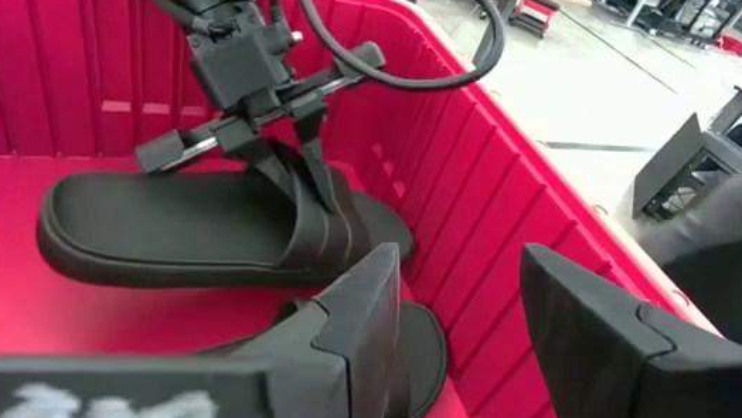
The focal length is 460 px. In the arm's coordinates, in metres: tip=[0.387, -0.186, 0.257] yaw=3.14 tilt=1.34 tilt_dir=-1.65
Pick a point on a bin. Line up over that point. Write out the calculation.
Bin: pixel (77, 82)
Where the gripper would land: below the image
Error right in the image ≈ -0.253 m
Error up in the image ≈ 0.277 m
Image right, in the arm's axes = (cos(yaw), sin(yaw)) = (cos(3.14), sin(3.14)) = (-1.000, 0.002)
Image up, in the arm's axes = (-sin(yaw), cos(yaw)) = (-0.002, -1.000)
Move = error right × image right + error up × image up = -0.253 × (-1.000, 0.002) + 0.277 × (-0.002, -1.000) = (0.252, -0.278) m
Target = tip + move = (0.387, -0.186) + (0.252, -0.278) = (0.639, -0.464) m
Length of the move = √(0.252² + (-0.278)²) = 0.375 m
Lined up before moving (within 0.02 m)? 0.375 ≥ 0.02, so no
